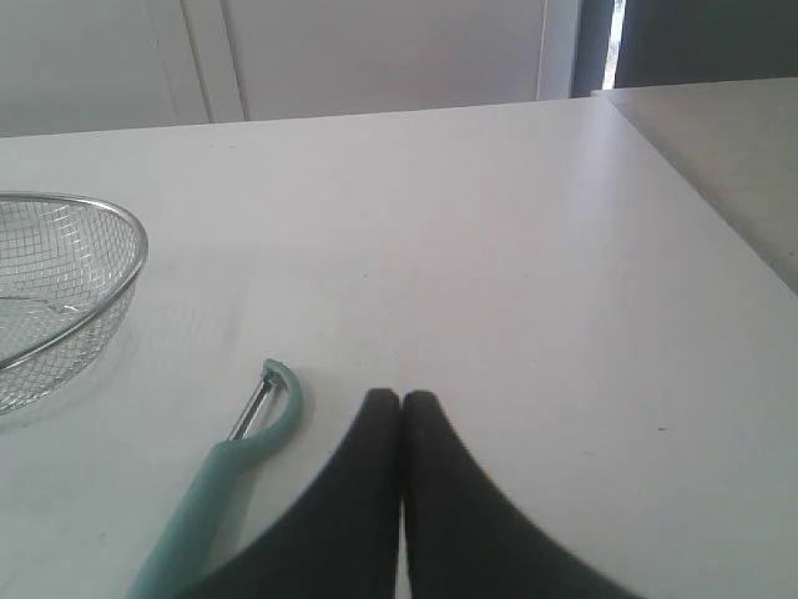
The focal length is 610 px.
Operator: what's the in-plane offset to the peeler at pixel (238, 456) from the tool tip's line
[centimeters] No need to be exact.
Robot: 8 cm left / 12 cm down.
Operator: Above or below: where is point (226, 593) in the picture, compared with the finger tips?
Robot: Below.
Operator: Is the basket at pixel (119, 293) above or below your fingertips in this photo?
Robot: Above.
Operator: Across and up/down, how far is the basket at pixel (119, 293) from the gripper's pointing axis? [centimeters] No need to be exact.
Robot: 14 cm left / 5 cm down.
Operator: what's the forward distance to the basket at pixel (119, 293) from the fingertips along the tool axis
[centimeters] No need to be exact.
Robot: Around 20 cm.
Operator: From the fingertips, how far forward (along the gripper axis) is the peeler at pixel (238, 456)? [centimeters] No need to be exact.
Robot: Around 15 cm.
